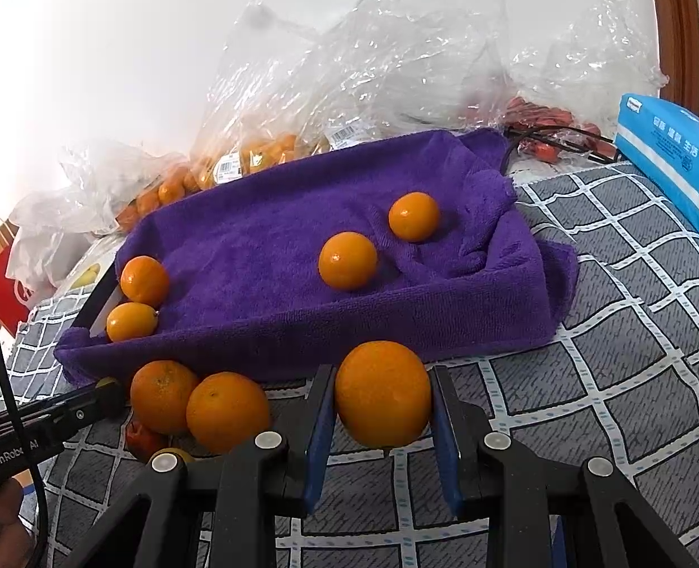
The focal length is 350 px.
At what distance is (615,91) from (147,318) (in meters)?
0.518

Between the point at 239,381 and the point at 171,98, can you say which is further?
the point at 171,98

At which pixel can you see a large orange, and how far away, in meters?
[383,392], 0.099 meters

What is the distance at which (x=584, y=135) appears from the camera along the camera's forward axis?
0.263m

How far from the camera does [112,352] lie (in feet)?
0.575

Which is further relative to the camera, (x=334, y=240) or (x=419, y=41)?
(x=419, y=41)

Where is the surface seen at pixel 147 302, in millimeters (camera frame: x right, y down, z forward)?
(-157, 13, 236)

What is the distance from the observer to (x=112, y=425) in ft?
0.569

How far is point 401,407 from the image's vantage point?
98 mm

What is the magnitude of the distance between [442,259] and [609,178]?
0.516 feet

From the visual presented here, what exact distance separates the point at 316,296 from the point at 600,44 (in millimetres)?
407

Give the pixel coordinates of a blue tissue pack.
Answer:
(698, 174)

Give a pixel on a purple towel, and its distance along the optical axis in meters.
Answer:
(275,242), 0.269 meters

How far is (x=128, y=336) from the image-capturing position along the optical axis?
20.6 cm

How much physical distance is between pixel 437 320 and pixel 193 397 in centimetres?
11.7

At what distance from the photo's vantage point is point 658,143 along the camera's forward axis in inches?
6.52

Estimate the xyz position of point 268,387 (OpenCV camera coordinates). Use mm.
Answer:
(-43, 53, 171)

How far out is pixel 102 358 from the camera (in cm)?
17.9

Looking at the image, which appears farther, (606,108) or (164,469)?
(606,108)

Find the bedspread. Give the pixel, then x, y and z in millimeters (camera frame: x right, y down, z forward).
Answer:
[658, 354], at (132, 31, 103)

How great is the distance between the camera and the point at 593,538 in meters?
0.041
